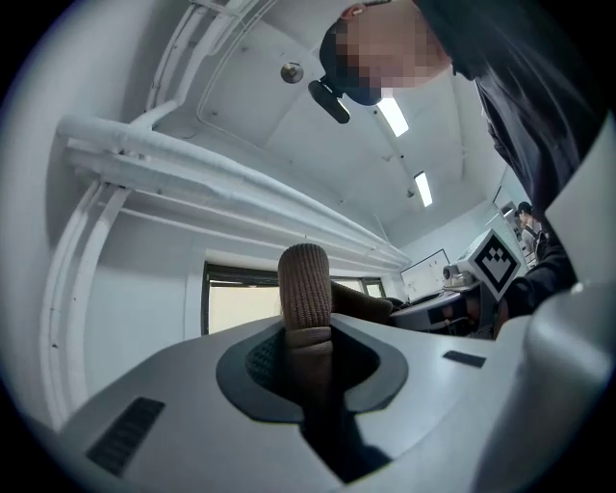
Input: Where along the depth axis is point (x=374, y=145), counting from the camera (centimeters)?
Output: Around 185.4 cm.
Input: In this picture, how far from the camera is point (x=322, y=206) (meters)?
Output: The depth is 1.113 m.
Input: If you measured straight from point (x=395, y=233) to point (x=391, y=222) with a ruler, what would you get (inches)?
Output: Straight line: 12.5 in.
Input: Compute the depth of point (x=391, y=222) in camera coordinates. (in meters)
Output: About 3.728 m from the camera.
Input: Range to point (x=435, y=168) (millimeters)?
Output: Around 2251 mm.
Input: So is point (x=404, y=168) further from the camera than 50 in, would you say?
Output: Yes.
